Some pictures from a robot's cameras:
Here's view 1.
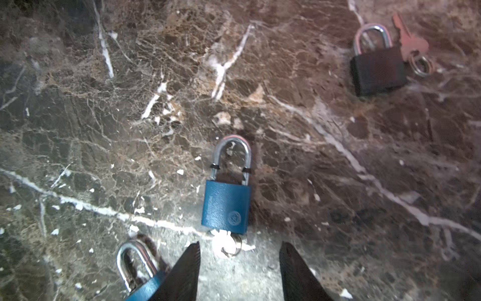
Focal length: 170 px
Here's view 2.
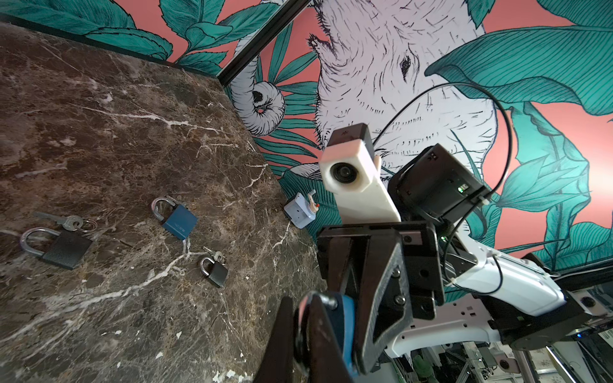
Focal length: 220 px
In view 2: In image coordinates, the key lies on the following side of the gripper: left.
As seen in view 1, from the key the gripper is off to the left.
